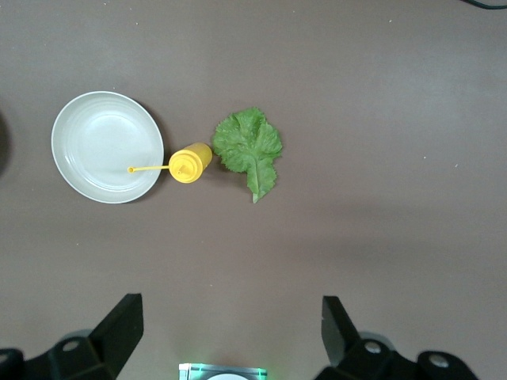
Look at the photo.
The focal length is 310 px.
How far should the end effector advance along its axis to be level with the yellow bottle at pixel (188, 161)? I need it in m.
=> About 0.266 metres, forward only.
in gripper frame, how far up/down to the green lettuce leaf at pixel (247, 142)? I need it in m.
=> It's 0.101 metres up in the gripper's frame.
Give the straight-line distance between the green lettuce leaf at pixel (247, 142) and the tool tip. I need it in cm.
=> The gap is 41.6 centimetres.
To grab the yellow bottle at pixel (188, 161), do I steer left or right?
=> From what I can see, left.
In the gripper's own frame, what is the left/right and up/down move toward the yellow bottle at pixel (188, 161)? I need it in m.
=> It's 0.078 metres left and 0.070 metres up.
